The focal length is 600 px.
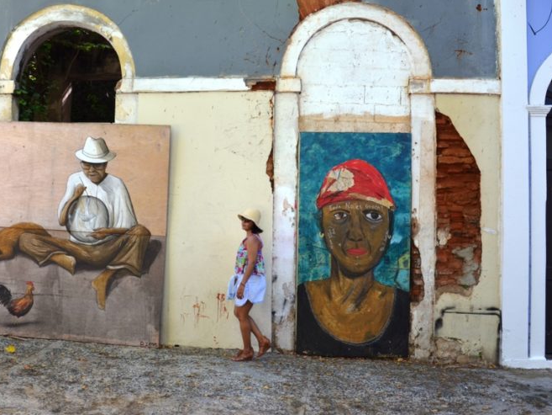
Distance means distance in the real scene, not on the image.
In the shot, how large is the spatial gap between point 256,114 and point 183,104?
810 millimetres

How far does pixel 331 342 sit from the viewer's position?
20.7 ft

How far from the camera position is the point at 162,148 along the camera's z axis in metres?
6.37

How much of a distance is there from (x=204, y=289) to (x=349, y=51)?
297cm

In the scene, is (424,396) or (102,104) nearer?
(424,396)

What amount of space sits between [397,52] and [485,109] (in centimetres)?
108

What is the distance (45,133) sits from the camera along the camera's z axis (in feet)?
21.3

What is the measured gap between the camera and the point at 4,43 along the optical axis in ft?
21.8

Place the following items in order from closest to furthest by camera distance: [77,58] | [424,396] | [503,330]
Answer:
[424,396]
[503,330]
[77,58]

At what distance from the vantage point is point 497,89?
6298 millimetres

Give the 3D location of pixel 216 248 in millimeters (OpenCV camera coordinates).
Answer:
(-639, 438, 6395)

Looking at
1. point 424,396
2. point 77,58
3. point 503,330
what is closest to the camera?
point 424,396

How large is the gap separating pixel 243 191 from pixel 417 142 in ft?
6.22

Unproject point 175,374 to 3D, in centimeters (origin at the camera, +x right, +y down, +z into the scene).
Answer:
(-92, 152, 550)

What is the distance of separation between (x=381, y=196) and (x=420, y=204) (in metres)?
0.41

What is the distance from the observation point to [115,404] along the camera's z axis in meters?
4.75

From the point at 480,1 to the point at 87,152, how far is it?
4.48m

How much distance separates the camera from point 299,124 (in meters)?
6.37

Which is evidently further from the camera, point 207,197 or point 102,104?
point 102,104

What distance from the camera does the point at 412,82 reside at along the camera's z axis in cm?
632

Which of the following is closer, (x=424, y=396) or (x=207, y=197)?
(x=424, y=396)

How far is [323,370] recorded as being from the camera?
5834mm

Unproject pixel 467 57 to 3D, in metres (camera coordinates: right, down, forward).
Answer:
(2.02, -1.58, 6.36)
